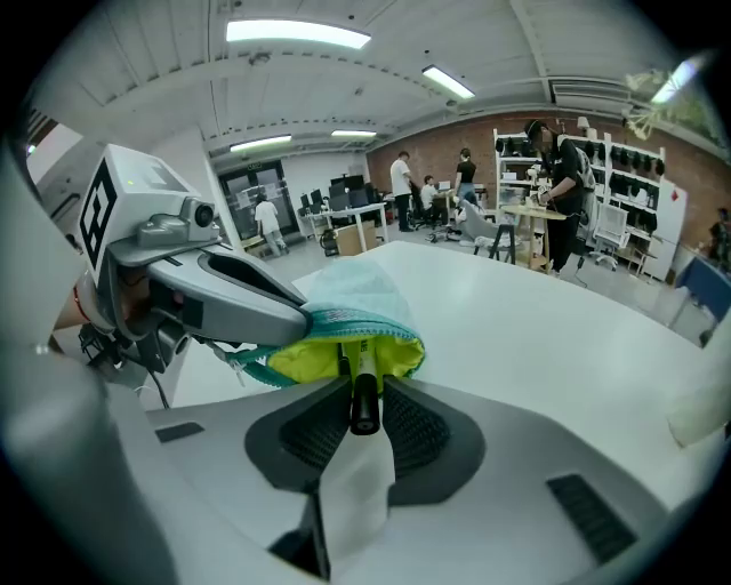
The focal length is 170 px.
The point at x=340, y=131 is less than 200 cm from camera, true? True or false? False
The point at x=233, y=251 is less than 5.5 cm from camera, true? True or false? False
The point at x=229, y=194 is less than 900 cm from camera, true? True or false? True
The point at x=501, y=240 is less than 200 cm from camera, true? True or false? True
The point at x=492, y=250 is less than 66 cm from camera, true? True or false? False
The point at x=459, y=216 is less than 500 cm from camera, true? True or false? True
